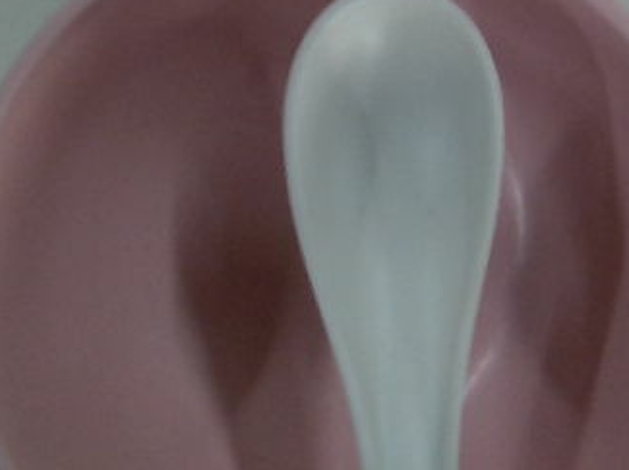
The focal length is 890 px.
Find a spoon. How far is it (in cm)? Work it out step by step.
Pixel: (393, 107)
Opposite edges: (310, 280), (482, 280)
Span in pixels = 482 - 310 = 172 px
Real span ≈ 2.9 cm
Distance from the camera = focal length · real span / span in pixels = 890 · 2.9 / 172 = 15.0 cm
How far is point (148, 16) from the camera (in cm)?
16.5
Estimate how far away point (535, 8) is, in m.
0.168
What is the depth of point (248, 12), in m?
0.178
